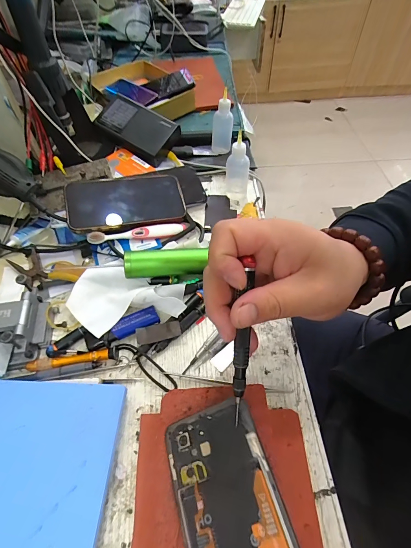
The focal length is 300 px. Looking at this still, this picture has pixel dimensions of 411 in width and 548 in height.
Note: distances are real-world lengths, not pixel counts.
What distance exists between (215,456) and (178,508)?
45 mm

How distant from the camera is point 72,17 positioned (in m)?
0.847

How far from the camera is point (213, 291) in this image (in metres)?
0.215

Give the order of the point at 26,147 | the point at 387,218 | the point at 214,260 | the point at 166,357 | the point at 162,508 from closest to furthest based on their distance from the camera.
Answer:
the point at 214,260, the point at 162,508, the point at 387,218, the point at 166,357, the point at 26,147

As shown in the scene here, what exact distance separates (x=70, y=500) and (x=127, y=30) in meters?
1.106

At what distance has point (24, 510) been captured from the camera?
0.233 meters

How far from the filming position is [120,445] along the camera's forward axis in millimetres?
279

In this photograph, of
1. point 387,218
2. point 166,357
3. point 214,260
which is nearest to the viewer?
point 214,260

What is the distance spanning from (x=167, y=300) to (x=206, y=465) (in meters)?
0.162

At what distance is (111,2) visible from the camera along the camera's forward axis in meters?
1.170

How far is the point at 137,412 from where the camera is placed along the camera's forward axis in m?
0.296

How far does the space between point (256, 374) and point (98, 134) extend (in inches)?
19.24

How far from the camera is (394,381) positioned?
1.023 ft

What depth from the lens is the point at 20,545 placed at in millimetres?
220

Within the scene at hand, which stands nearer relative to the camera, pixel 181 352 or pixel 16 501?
pixel 16 501

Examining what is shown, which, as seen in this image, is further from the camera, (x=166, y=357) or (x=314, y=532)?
(x=166, y=357)

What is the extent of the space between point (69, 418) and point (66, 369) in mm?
58

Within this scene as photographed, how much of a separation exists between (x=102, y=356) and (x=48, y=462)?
100 mm

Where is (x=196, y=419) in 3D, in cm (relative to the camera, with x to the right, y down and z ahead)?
(-0.8, 11.9, 24.5)

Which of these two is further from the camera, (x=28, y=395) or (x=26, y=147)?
(x=26, y=147)

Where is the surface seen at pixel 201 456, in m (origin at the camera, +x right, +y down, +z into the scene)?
(-0.003, 0.141, 0.230)

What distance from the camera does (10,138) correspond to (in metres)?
0.472

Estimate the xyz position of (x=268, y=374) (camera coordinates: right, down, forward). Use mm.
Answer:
(67, 105, 314)
